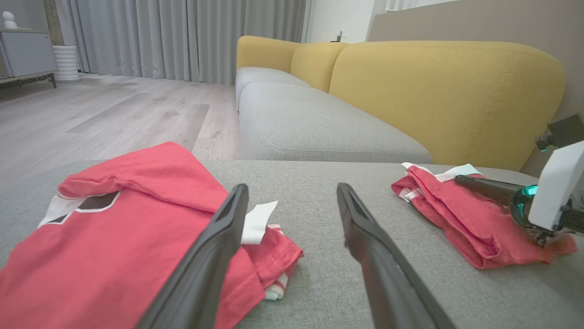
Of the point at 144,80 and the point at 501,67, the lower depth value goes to the point at 501,67.
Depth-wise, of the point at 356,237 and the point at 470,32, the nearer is the point at 356,237.
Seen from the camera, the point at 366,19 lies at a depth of 163.5 centimeters.
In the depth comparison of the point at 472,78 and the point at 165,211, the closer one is the point at 165,211.
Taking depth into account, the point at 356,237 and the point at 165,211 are 13.9 centimeters apart.
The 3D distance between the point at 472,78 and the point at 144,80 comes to 335.7 centimeters.
